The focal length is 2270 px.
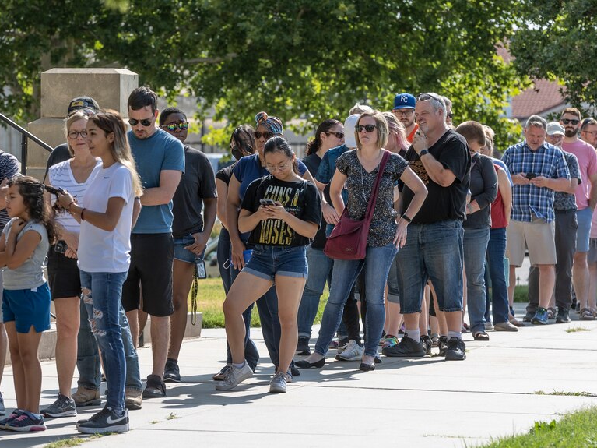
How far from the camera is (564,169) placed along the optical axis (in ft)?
79.4

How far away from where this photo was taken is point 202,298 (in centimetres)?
3234

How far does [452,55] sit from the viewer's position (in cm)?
5598

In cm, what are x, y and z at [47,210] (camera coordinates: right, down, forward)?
(-147, -8, 1329)

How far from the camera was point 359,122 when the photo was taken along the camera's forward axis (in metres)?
17.2

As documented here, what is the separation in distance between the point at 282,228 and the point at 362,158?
2.20 metres

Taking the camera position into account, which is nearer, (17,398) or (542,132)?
(17,398)

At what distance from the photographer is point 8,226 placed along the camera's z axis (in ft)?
43.9

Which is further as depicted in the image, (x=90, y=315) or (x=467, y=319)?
(x=467, y=319)

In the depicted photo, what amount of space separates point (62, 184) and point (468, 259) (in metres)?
8.37

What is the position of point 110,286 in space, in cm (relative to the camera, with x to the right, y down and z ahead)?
(-105, 35, 1265)

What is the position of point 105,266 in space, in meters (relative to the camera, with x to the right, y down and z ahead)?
(-1.07, 0.24, 12.60)

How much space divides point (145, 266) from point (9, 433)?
2.60 meters

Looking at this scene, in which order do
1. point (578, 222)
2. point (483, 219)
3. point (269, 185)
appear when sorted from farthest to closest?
point (578, 222), point (483, 219), point (269, 185)

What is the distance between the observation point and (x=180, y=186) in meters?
16.9

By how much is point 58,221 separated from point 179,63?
138 feet

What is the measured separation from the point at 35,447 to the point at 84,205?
1.68 metres

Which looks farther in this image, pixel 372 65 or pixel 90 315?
pixel 372 65

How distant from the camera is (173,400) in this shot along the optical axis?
48.5 feet

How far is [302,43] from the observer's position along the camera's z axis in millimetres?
53407

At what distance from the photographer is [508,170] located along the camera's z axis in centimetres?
2410

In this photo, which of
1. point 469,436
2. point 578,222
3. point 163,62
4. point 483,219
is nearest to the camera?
point 469,436

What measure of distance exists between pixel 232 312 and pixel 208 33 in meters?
38.6
